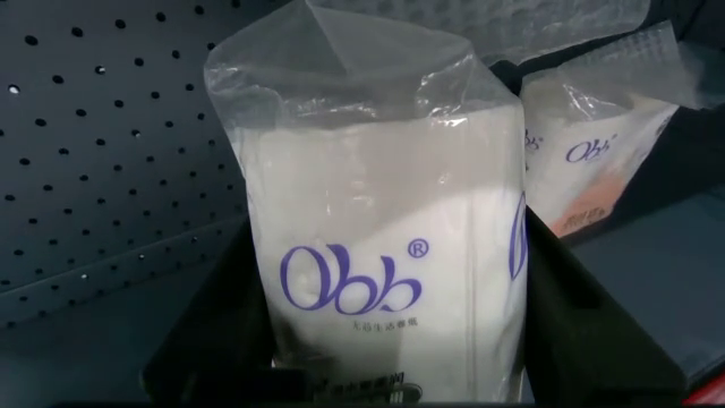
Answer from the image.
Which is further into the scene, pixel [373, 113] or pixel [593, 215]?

pixel [593, 215]

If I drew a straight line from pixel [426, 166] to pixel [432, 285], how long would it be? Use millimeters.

26

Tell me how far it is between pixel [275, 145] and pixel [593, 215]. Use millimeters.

420

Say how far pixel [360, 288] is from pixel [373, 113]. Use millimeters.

37

